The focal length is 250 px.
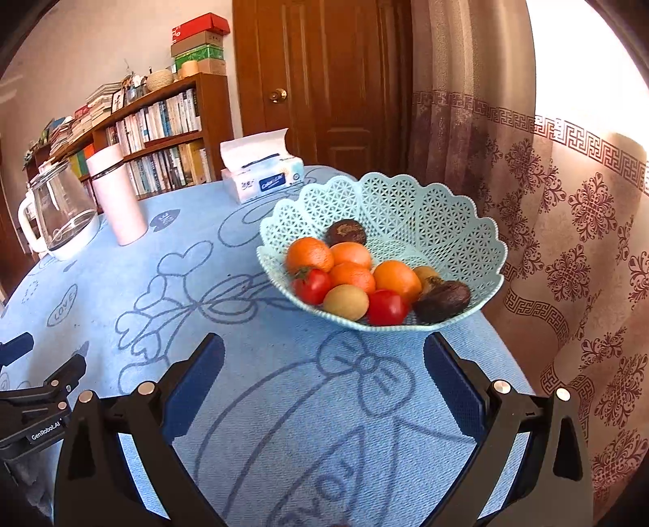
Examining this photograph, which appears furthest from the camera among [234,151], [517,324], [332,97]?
[332,97]

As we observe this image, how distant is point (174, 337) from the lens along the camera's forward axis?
18.4cm

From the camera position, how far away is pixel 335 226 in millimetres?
260

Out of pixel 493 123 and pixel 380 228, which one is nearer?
pixel 380 228

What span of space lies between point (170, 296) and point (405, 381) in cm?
23.1

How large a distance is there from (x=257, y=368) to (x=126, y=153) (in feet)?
4.845

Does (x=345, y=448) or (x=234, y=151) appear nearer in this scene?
(x=345, y=448)

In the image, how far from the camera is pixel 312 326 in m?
0.194

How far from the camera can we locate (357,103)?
937 millimetres

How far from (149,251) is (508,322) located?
0.750m

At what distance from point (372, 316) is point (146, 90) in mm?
1382

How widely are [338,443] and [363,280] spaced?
111mm

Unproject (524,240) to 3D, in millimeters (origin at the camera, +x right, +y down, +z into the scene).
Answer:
(511, -65, 473)

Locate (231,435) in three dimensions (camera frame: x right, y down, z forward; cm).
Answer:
(-5.7, 10.7, 12.3)

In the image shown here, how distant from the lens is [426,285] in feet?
0.522

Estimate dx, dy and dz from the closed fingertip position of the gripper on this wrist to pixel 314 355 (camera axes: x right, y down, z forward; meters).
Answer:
(-0.006, 0.028, 0.043)

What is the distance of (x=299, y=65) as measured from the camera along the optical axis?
84.1cm

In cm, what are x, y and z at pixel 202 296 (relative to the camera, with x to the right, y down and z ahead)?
(-11.6, 3.0, 22.3)

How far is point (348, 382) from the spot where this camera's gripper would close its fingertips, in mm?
51

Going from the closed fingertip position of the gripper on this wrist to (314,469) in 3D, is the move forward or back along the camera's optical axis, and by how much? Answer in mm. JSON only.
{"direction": "back", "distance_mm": 23}

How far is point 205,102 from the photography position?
0.787 metres

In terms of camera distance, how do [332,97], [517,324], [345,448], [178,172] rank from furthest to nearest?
[178,172], [332,97], [517,324], [345,448]

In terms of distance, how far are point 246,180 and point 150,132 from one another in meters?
1.055

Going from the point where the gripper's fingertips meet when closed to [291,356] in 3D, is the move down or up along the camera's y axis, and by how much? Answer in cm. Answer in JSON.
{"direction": "down", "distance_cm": 3.0}

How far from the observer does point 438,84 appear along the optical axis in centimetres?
54.5

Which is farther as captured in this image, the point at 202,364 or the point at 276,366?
the point at 276,366

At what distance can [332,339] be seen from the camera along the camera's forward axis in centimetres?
18.3
